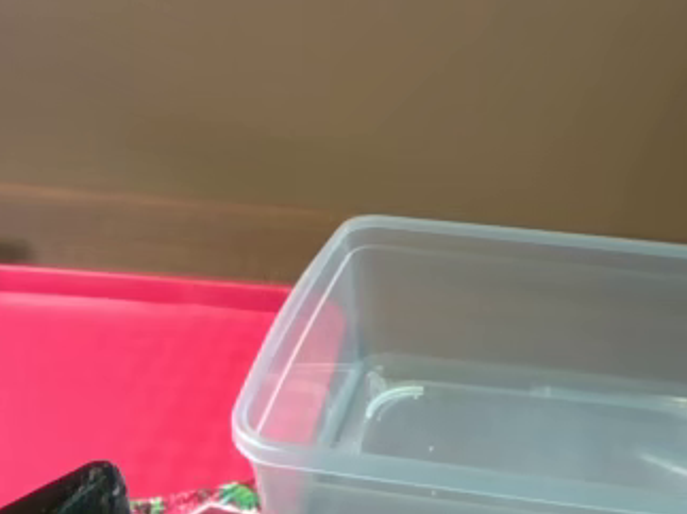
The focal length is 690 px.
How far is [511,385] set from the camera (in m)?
0.392

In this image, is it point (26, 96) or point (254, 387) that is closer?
point (254, 387)

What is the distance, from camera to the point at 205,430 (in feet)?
1.243

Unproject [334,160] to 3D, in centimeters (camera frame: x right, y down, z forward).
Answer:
(-0.5, -8.7, 62.7)

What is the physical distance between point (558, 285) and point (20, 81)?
0.526m

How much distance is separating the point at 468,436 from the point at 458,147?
1.002 feet

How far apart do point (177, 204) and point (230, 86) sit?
0.390 ft

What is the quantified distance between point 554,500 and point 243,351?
0.886ft

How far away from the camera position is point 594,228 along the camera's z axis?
601mm

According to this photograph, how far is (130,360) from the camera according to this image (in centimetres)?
43.6

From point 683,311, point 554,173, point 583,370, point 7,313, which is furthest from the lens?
point 554,173

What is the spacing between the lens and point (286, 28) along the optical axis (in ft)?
1.911

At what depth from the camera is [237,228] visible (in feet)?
2.002

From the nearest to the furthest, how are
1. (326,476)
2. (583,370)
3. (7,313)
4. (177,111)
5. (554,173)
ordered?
(326,476)
(583,370)
(7,313)
(554,173)
(177,111)

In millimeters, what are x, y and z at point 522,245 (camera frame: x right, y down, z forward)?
(92, -6, 346)

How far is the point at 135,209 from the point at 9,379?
0.252 meters

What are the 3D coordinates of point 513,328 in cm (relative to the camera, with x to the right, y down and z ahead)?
(9.4, 3.9, 37.2)

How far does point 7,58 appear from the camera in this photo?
25.61 inches

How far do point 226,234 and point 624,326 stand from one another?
35.0cm

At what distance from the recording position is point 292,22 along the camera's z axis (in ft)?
1.898

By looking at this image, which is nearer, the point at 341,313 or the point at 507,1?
the point at 341,313

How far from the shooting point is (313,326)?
0.982ft
